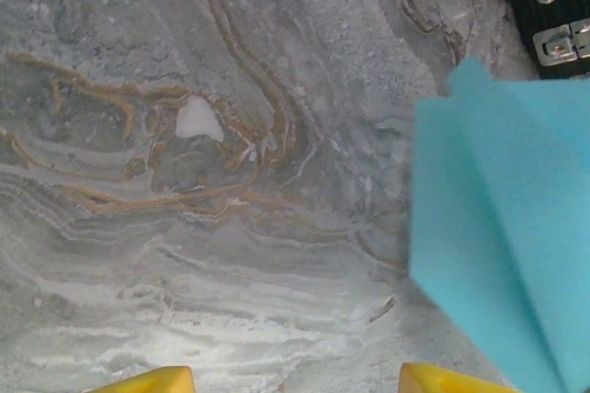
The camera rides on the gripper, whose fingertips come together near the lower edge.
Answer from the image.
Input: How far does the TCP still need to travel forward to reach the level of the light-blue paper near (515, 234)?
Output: 5.2 in
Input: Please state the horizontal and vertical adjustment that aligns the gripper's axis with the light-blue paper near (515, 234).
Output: right 4.3 in, down 1.3 in
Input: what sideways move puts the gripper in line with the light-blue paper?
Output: right 4.3 in
